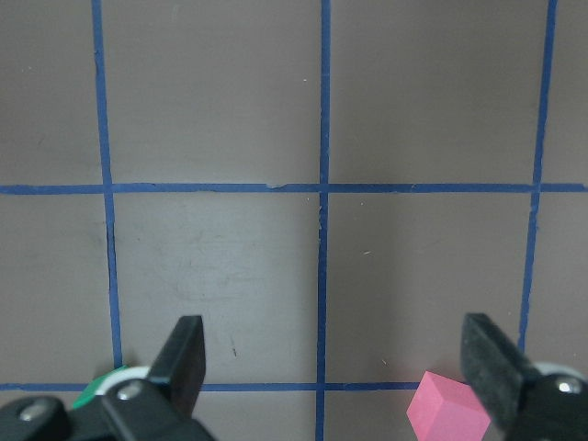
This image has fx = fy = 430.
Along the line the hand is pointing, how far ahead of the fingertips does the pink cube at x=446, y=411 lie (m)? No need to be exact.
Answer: ~0.26 m
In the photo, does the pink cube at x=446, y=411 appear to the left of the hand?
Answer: no
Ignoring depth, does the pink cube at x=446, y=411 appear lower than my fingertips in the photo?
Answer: yes
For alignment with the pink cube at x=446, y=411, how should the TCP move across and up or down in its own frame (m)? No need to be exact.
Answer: right: 0.13 m, down: 0.22 m
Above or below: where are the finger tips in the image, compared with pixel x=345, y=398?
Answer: above
